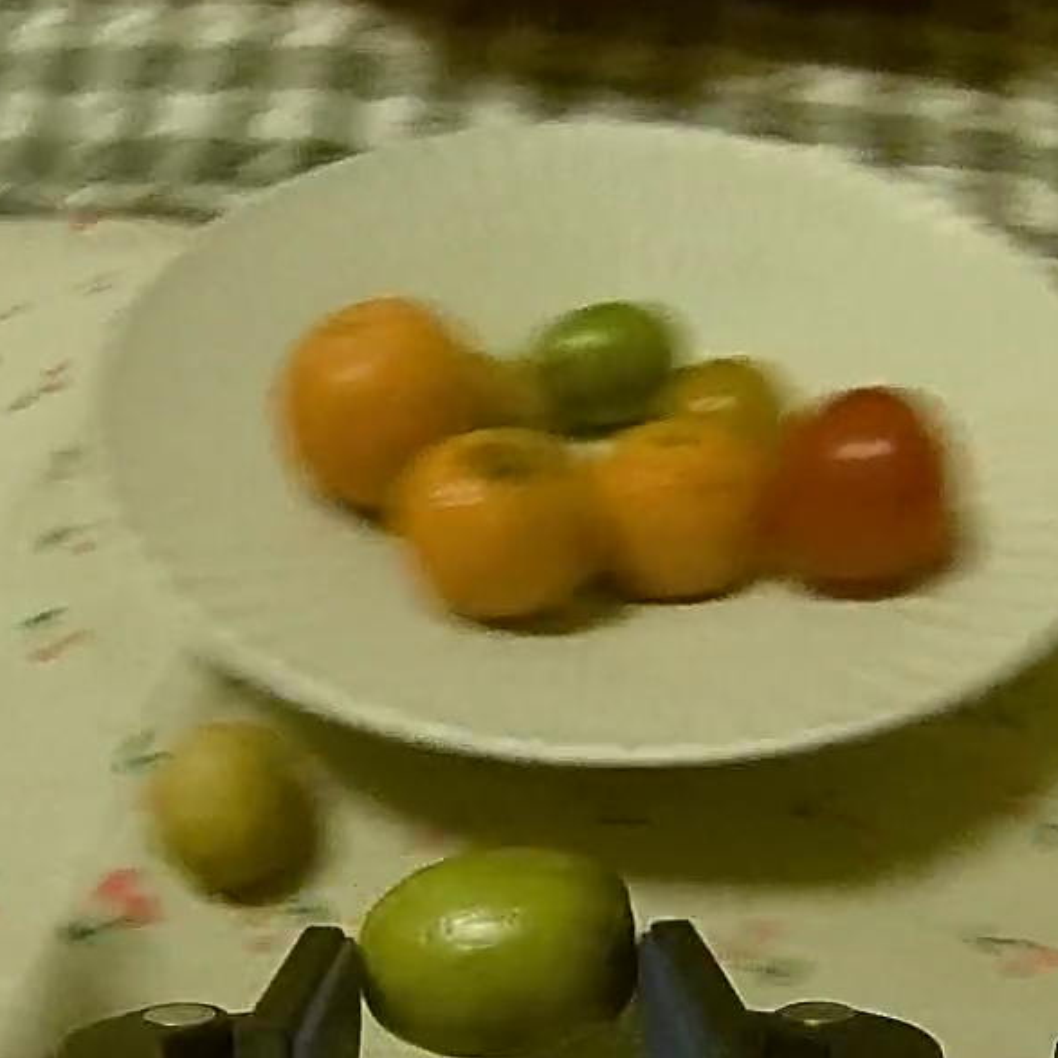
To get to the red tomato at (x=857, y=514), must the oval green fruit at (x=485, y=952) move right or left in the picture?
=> right
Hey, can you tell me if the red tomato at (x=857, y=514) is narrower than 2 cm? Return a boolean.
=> false
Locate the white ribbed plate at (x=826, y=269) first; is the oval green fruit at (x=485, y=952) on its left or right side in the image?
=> left
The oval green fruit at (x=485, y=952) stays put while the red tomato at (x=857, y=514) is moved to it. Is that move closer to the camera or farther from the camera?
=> closer
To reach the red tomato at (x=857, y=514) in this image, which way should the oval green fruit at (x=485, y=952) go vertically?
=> up
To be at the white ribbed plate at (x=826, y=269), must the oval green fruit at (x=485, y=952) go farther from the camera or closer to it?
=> farther
